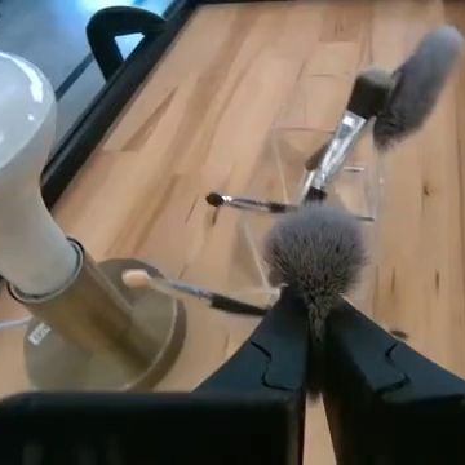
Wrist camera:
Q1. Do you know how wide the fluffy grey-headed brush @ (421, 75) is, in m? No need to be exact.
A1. About 0.02 m, judging by the image.

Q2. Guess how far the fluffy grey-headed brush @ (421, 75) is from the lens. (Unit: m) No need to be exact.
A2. 0.18 m from the camera.

